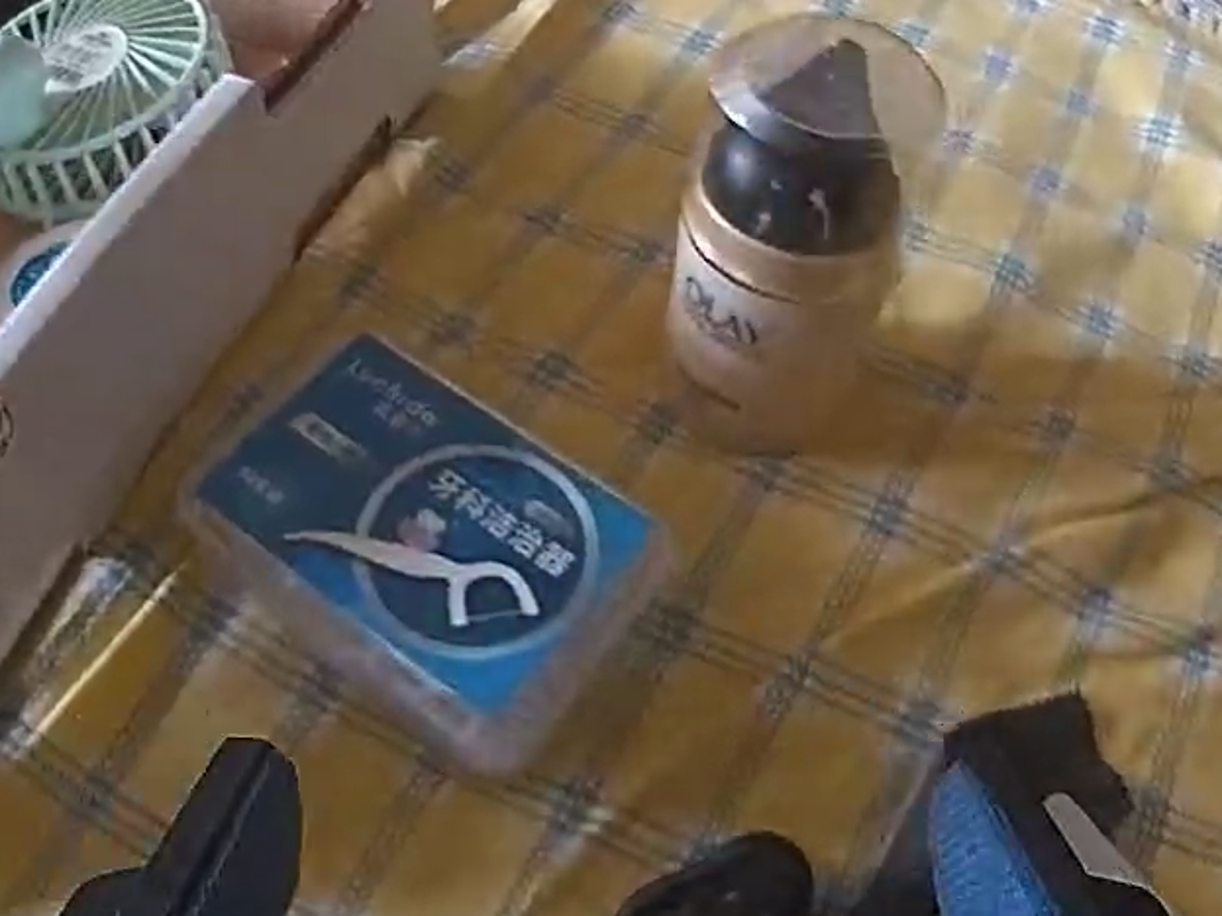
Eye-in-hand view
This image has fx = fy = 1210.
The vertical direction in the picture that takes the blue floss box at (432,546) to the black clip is down.
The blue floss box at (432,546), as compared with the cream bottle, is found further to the left in the image.
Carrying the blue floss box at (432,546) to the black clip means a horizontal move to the right in the frame.
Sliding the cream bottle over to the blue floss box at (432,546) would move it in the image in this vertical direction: down.
